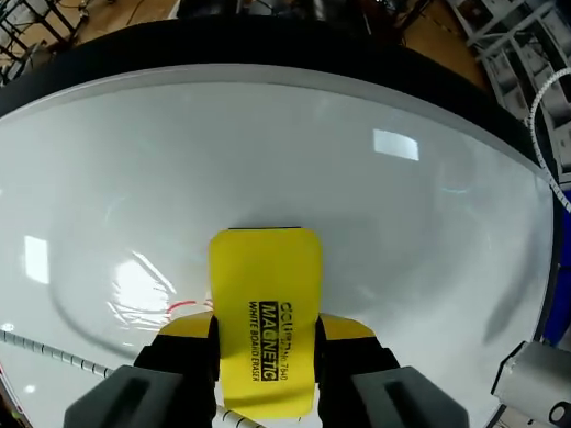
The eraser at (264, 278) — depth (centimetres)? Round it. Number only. 9
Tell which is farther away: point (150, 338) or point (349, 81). point (349, 81)
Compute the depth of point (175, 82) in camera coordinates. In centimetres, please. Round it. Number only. 12
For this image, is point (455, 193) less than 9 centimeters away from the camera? No
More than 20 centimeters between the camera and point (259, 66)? No
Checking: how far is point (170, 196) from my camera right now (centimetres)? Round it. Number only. 12
